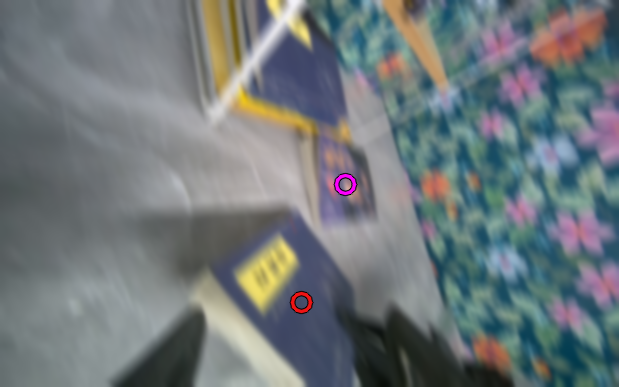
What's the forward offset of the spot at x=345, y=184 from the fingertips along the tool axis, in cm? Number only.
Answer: 32.1
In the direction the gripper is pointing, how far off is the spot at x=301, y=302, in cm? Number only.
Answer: 6.8
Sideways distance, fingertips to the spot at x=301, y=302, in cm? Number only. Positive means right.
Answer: 0.6
